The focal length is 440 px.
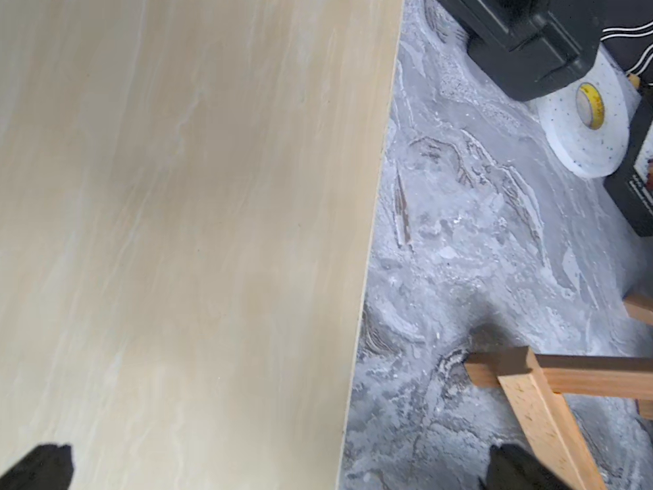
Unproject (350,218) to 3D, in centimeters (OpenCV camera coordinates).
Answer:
(1.4, -1.7, 29.5)

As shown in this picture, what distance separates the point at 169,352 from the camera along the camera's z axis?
230 millimetres

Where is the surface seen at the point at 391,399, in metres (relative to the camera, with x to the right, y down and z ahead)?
(0.041, 0.094, 0.300)

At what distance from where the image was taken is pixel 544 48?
332mm

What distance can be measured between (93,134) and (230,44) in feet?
0.320

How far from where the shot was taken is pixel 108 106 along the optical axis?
0.223 metres

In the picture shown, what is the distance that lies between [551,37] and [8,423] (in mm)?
397

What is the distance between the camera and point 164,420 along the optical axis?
226mm

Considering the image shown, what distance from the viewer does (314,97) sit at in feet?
0.947

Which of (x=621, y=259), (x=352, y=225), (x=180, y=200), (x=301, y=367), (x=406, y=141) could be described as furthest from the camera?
(x=621, y=259)

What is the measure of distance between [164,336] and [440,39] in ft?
0.953

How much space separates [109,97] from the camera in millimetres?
224

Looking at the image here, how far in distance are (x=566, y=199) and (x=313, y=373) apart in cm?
28.4

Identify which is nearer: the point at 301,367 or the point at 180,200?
the point at 180,200

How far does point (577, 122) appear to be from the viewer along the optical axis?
0.416 m

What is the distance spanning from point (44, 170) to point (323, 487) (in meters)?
0.226

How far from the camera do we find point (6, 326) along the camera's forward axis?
0.193 m

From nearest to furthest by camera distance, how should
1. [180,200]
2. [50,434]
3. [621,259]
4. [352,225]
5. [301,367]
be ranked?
[50,434], [180,200], [301,367], [352,225], [621,259]

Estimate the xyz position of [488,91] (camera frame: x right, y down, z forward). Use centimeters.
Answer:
(13.1, -11.8, 37.4)

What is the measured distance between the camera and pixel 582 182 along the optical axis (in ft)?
1.408

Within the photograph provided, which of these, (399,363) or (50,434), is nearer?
(50,434)

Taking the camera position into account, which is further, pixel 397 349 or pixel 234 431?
pixel 397 349

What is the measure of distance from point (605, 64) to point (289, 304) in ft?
1.291
